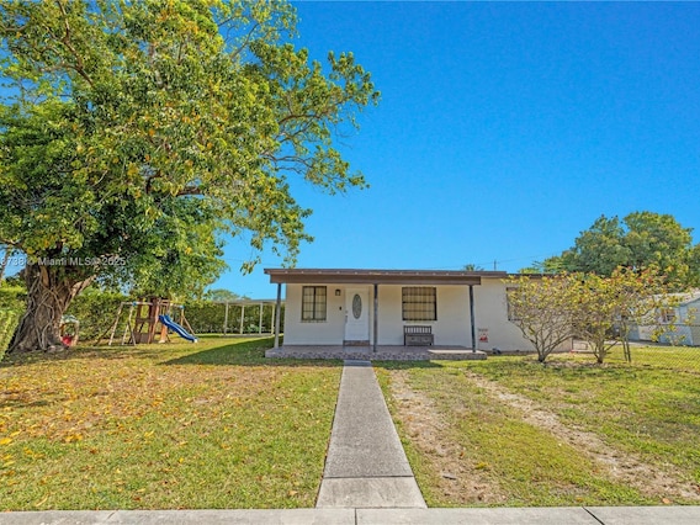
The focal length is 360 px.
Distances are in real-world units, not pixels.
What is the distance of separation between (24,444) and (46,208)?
6187mm

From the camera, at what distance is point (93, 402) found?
5.89 m

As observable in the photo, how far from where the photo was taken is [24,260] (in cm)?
1192

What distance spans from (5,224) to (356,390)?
9.33 metres

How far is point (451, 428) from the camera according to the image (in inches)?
183

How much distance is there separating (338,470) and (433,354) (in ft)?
26.5

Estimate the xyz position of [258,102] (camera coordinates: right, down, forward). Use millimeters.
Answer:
(-2626, -4589, 10407)

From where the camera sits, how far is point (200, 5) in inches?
369

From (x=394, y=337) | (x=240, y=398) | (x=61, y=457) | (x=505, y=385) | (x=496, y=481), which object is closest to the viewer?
(x=496, y=481)

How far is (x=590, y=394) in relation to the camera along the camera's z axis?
21.0 ft

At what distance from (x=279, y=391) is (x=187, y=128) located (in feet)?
16.1

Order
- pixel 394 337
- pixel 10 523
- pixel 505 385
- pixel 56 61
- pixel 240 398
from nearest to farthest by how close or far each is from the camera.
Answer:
pixel 10 523
pixel 240 398
pixel 505 385
pixel 56 61
pixel 394 337

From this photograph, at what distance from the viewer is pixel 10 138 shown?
9255mm

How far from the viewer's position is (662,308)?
930cm

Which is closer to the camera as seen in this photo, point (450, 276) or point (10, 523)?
point (10, 523)

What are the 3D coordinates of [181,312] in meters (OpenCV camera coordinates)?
(-8.08, 2.41, 17.57)

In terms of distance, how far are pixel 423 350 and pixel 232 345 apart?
25.2ft

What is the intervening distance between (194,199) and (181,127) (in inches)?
238

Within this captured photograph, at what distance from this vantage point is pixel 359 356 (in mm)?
10769

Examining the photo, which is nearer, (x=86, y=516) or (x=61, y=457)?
(x=86, y=516)

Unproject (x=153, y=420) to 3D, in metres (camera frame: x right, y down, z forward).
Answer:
(-2.64, 2.13, 4.91)

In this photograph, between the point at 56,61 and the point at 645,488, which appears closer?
the point at 645,488

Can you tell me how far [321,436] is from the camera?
4.29 m
